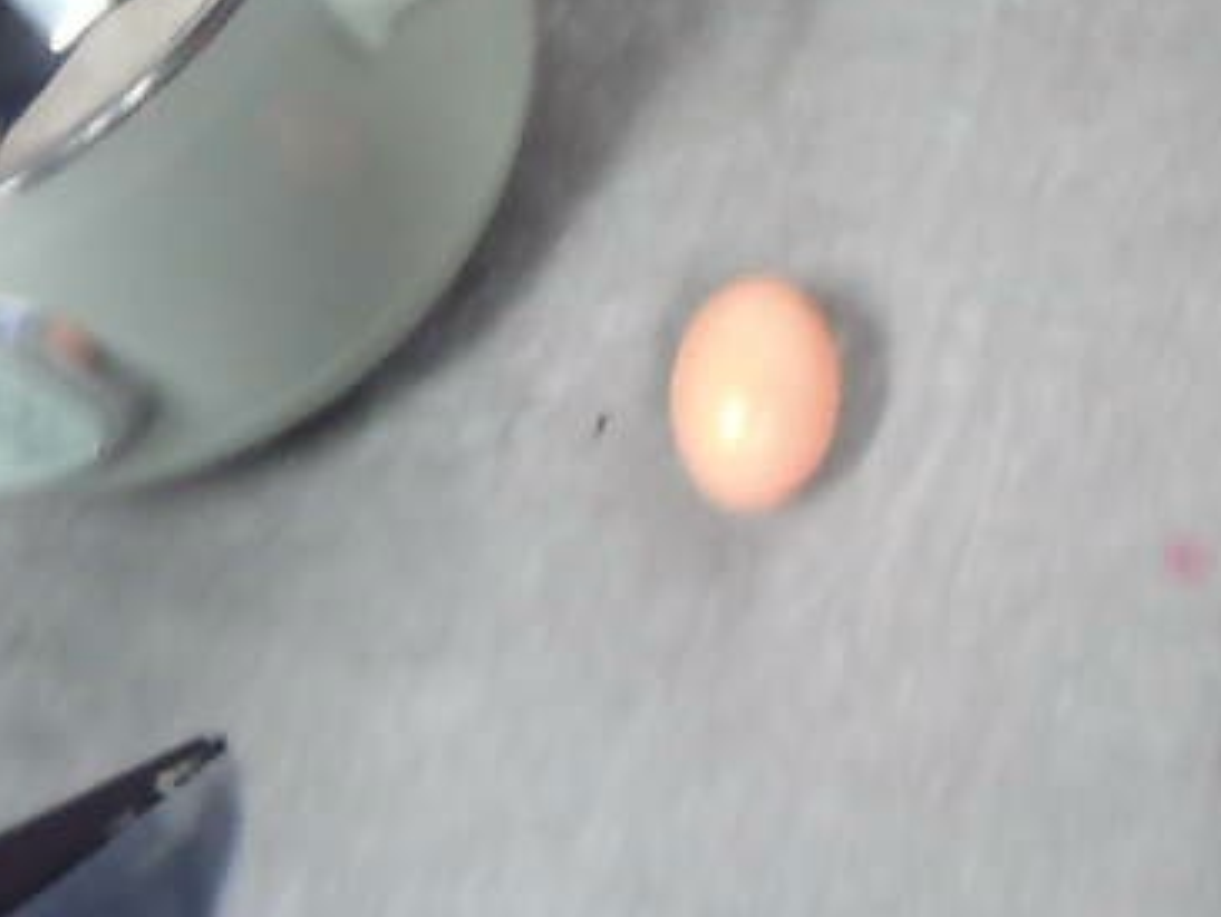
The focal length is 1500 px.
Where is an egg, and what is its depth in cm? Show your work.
Position in the image: (757, 393)
Endpoints: (757, 276), (757, 513)
Size in the image = 513 − 276 = 237 px
True size ≈ 6.0 cm
Depth = focal length × true size ÷ size in the image = 1500 × 6.0 ÷ 237 = 38.0 cm
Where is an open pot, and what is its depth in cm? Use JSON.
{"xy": [232, 192], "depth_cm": 33.2}
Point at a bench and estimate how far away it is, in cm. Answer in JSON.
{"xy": [1199, 192], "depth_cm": 39.7}
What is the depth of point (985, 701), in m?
0.36
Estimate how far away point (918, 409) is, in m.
0.39
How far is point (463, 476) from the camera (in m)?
0.41
